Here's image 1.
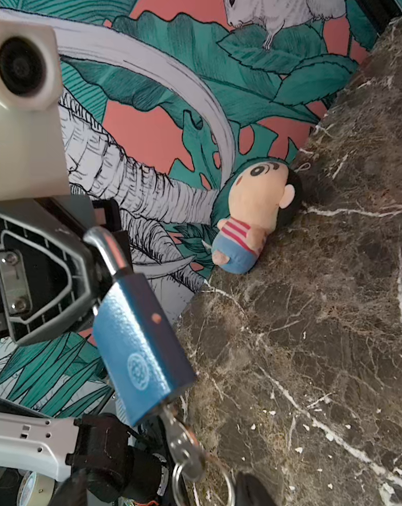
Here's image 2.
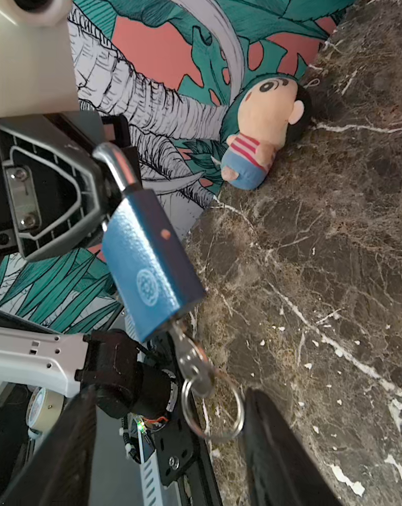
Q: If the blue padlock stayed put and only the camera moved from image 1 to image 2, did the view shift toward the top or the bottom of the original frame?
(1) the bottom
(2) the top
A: 1
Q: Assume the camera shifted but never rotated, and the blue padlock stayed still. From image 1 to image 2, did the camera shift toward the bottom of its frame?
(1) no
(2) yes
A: 2
